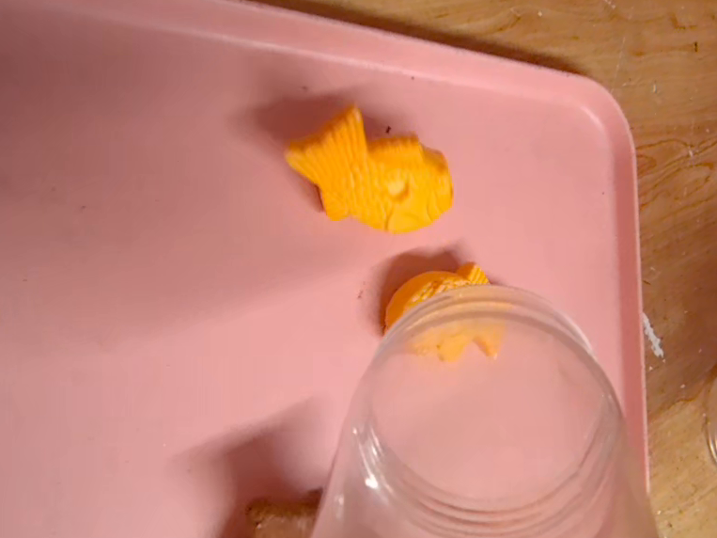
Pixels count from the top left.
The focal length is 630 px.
camera to the surface at <145, 247> distance pls
In millimetres, please. -> 216 millimetres.
is the camera less than 400 millimetres away from the surface at <60, 99>
Reply YES or NO. -> YES.
depth of the surface at <253, 148>
In millimetres, please. -> 234 millimetres.
Not the pixel distance, the real one: how far is the surface at <253, 148> from the surface at <70, 158>? In millimetres, please. -> 55 millimetres.
